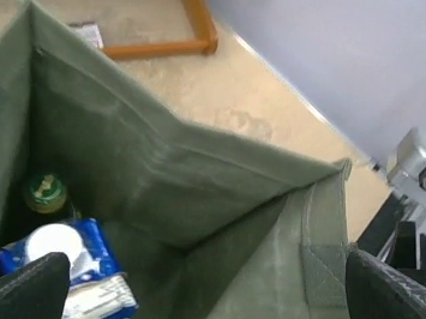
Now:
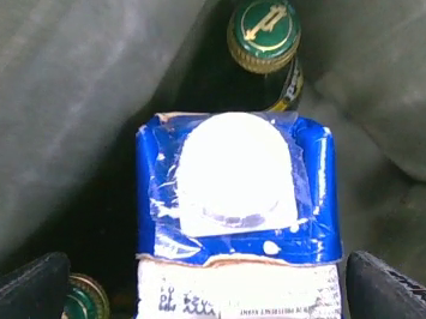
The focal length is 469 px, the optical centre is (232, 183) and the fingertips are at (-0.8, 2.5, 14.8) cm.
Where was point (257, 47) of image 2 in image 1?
[44, 198]
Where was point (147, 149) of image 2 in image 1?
[5, 259]
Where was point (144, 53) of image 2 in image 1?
out of view
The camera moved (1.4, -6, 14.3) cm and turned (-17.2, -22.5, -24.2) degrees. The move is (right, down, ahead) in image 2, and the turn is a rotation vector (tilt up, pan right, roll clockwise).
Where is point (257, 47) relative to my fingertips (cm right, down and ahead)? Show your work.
Same point in image 1: (44, 198)
Lens distortion: small
Without the rotation = (44, 198) rotated by (17.2, 22.5, 24.2) degrees = (269, 20)
Parallax in y = 20 - 47 = -27 px
Pixels from centre = 20 - 183 = -163 px
Depth = (focal length * move down - pixels from centre * move ahead) / parallax = (469 * (-6) - (-163) * 14.3) / (-27) = (-2814 - (-2330.9)) / (-27) = -483.1 / (-27) = 17.9 cm
Right of the camera = (x - centre x) * depth / focal length = (257 - 232) * 17.9 / 469 = 1.0 cm
Down from the camera = (y - centre y) * depth / focal length = (47 - 183) * 17.9 / 469 = -5.2 cm
Offset = (right, down, depth) - fingertips = (1.0, -5.2, 17.9) - (-0.8, 2.5, 14.8) = (1.8, -7.7, 3.1) cm
Would the fingertips close on that exact spot? no
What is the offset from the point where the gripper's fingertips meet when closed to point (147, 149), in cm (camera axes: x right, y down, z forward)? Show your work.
Same point in image 1: (5, 259)
Lens distortion: small
Without the rotation = (5, 259) rotated by (17.2, 22.5, 24.2) degrees = (217, 64)
Parallax in y = 64 - 149 = -85 px
Pixels from centre = 64 - 183 = -119 px
Depth = (focal length * move down - pixels from centre * move ahead) / parallax = (469 * (-6) - (-119) * 14.3) / (-85) = (-2814 - (-1701.7)) / (-85) = -1112.3 / (-85) = 13.1 cm
Right of the camera = (x - centre x) * depth / focal length = (147 - 232) * 13.1 / 469 = -2.4 cm
Down from the camera = (y - centre y) * depth / focal length = (149 - 183) * 13.1 / 469 = -0.9 cm
Offset = (right, down, depth) - fingertips = (-2.4, -0.9, 13.1) - (-0.8, 2.5, 14.8) = (-1.6, -3.4, -1.7) cm
Would the fingertips close on that exact spot? no
